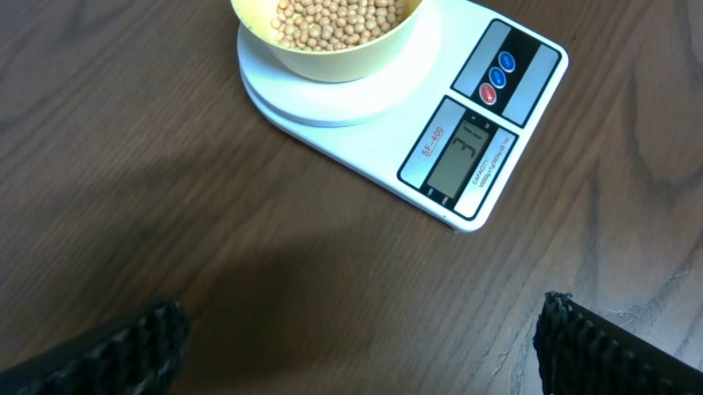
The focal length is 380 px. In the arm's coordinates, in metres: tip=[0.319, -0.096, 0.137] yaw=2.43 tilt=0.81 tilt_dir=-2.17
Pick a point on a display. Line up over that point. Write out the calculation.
Display: pixel (462, 162)
Spot straight below the gripper: (388, 323)
Gap right in the picture: about 0.049 m
Gap up in the picture: about 0.098 m
Picture right, in the arm's axes = (cos(yaw), sin(yaw)) = (cos(2.43), sin(2.43)) = (-0.757, 0.653)
Picture up, in the arm's axes = (-sin(yaw), cos(yaw)) = (-0.653, -0.757)
Move = gap right * picture right + gap up * picture up = 0.049 * (-0.757, 0.653) + 0.098 * (-0.653, -0.757) = (-0.101, -0.042) m
New position = tip + move = (0.319, -0.096) + (-0.101, -0.042) = (0.218, -0.138) m
Distance to move = sqrt((-0.101)^2 + (-0.042)^2) = 0.109 m
Lined up to begin with (within 0.02 m)? 0.109 >= 0.02, so no
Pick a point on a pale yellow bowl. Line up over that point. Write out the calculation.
Pale yellow bowl: pixel (338, 65)
Spot straight below the gripper: (388, 323)
Gap right in the picture: about -0.023 m
Gap up in the picture: about 0.137 m
Picture right, in the arm's axes = (cos(yaw), sin(yaw)) = (cos(2.43), sin(2.43)) = (-0.757, 0.653)
Picture up, in the arm's axes = (-sin(yaw), cos(yaw)) = (-0.653, -0.757)
Move = gap right * picture right + gap up * picture up = -0.023 * (-0.757, 0.653) + 0.137 * (-0.653, -0.757) = (-0.072, -0.119) m
New position = tip + move = (0.319, -0.096) + (-0.072, -0.119) = (0.247, -0.215) m
Distance to move = sqrt((-0.072)^2 + (-0.119)^2) = 0.139 m
Lined up to begin with (within 0.02 m)? 0.139 >= 0.02, so no
